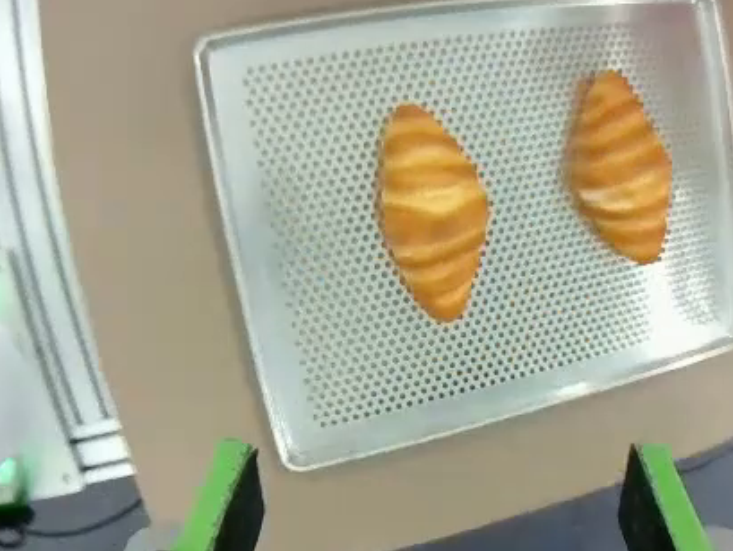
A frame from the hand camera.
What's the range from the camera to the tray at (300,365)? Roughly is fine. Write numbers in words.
Forty-five centimetres.
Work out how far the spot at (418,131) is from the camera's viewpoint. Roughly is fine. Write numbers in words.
Forty-one centimetres.
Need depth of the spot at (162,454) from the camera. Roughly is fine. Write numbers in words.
Forty-five centimetres.
